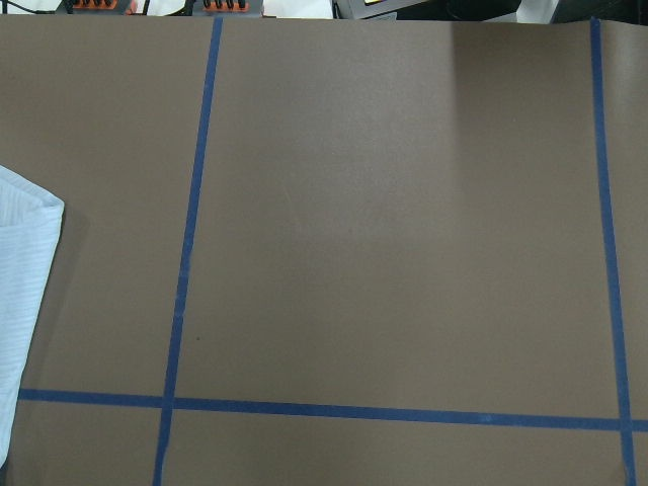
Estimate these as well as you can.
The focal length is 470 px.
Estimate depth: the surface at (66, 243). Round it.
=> 18 in
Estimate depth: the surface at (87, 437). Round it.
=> 16 in
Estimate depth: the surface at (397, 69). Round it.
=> 19 in
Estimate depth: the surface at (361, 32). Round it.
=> 20 in
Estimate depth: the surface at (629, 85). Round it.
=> 19 in
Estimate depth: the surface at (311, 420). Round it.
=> 16 in
